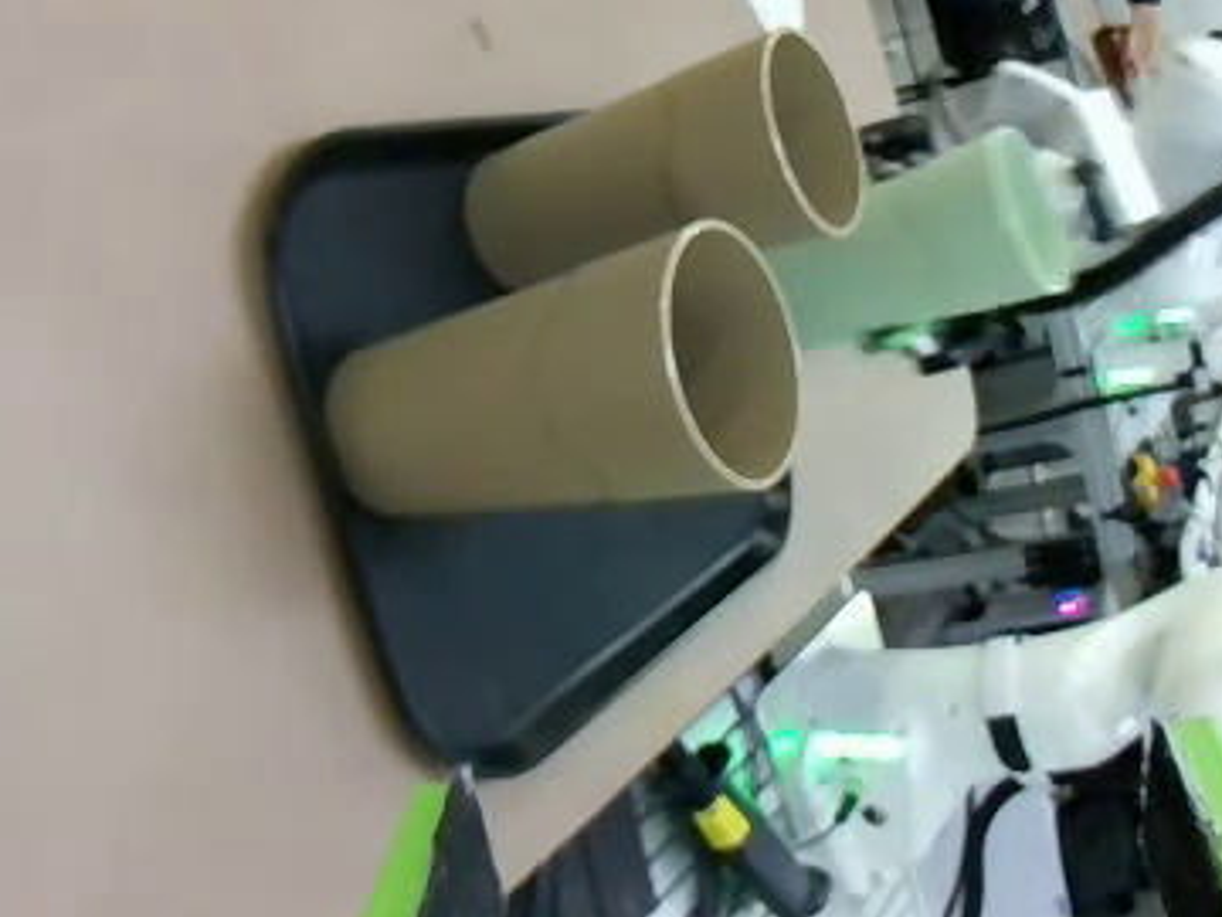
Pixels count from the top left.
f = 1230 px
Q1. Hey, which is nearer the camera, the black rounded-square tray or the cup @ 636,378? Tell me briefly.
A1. Should be the cup.

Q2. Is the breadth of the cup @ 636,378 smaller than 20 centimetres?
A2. Yes.

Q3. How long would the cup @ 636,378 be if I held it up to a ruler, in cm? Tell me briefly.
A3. Somewhere around 15.5 centimetres.

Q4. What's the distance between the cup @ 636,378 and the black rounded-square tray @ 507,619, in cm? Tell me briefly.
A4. The distance is about 17.8 centimetres.

